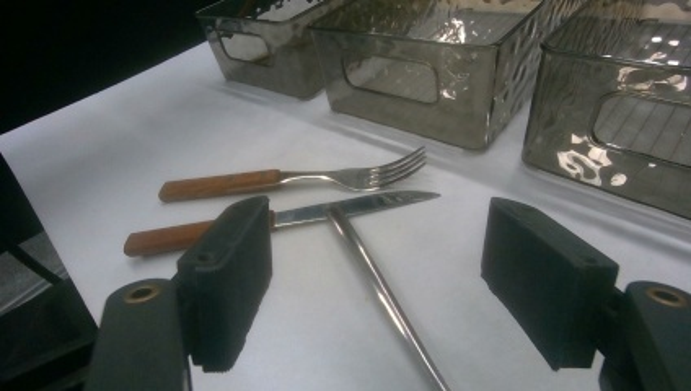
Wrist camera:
camera-to-thin metal rod at (378, 289) minus camera-to-point at (615, 303)?
12.1cm

